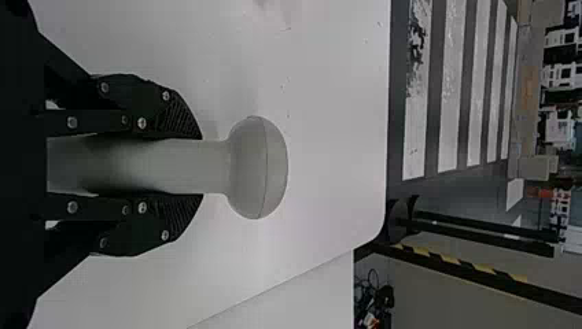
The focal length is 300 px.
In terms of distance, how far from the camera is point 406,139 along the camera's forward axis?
224.9cm

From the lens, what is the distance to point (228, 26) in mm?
256

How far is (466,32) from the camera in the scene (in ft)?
10.07

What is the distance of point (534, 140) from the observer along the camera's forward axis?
617.4 cm

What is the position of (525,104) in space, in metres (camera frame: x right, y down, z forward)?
(4.361, -1.114, 5.617)

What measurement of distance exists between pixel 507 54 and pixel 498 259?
4024 mm

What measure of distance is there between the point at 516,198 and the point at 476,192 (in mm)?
3366

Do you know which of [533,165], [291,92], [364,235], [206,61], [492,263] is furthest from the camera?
[533,165]

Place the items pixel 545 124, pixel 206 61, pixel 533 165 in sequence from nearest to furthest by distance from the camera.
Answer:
1. pixel 206 61
2. pixel 533 165
3. pixel 545 124

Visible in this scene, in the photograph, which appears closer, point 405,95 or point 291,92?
point 291,92

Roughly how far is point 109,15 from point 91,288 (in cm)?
18.2

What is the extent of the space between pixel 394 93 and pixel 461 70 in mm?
1502

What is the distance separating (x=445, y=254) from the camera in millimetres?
2024

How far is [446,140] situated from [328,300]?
286.4 cm

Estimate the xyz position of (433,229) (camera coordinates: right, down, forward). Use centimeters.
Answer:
(90.2, 43.7, 195.0)

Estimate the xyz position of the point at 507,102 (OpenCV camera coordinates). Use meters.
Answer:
(3.452, -1.001, 4.824)

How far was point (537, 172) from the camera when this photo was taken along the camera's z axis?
515.2cm

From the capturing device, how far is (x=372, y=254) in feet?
6.52

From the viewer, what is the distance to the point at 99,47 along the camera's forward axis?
7.50 inches

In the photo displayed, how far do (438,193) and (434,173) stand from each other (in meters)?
0.25

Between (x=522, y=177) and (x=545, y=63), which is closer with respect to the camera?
(x=522, y=177)

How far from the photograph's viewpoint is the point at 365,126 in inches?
16.66

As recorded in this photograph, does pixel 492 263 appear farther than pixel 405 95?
No
